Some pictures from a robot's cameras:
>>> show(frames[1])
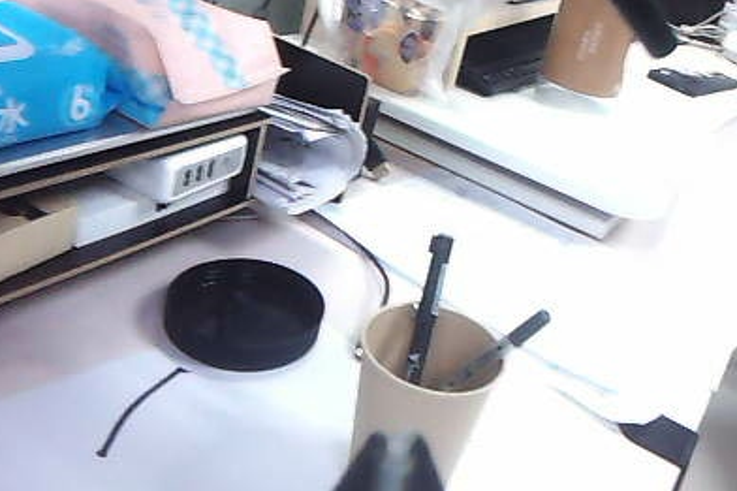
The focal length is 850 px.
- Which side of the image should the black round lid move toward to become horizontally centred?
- right
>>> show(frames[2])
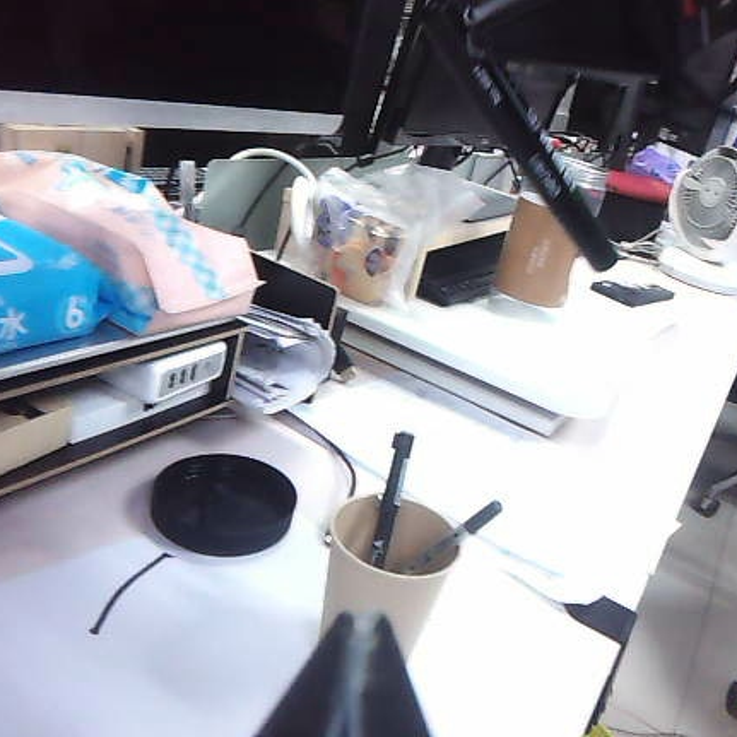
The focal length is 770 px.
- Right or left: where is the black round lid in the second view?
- left
